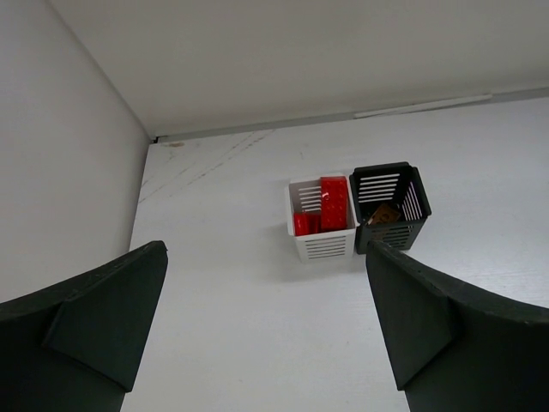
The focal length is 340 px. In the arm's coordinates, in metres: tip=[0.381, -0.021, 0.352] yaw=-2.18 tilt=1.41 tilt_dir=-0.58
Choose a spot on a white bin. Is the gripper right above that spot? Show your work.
White bin: at (330, 245)
Where the gripper would land: (311, 350)
Gap right in the picture ≈ 0.035 m
Gap up in the picture ≈ 0.117 m
Picture right, in the arm's axes = (cos(yaw), sin(yaw)) = (cos(-2.18), sin(-2.18)) = (-0.572, -0.820)
Picture up, in the arm's axes = (-sin(yaw), cos(yaw)) = (0.820, -0.572)
Move = gap right · picture right + gap up · picture up = 0.035 · (-0.572, -0.820) + 0.117 · (0.820, -0.572) = (0.076, -0.096) m
New position = tip + move = (0.381, -0.021) + (0.076, -0.096) = (0.457, -0.117) m
Distance to move = √(0.076² + (-0.096)²) = 0.122 m
Lined up (within 0.02 m)? 0.122 ≥ 0.02, so no
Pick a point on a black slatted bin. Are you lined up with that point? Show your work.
Black slatted bin: at (393, 184)
Where the gripper would land: (311, 350)
Gap right in the picture ≈ 0.127 m
Gap up in the picture ≈ 0.199 m
Picture right, in the arm's axes = (cos(yaw), sin(yaw)) = (cos(-2.18), sin(-2.18)) = (-0.572, -0.820)
Picture up, in the arm's axes = (-sin(yaw), cos(yaw)) = (0.820, -0.572)
Move = gap right · picture right + gap up · picture up = 0.127 · (-0.572, -0.820) + 0.199 · (0.820, -0.572) = (0.091, -0.218) m
New position = tip + move = (0.381, -0.021) + (0.091, -0.218) = (0.472, -0.239) m
Distance to move = √(0.091² + (-0.218)²) = 0.236 m
Lined up (within 0.02 m)? 0.236 ≥ 0.02, so no
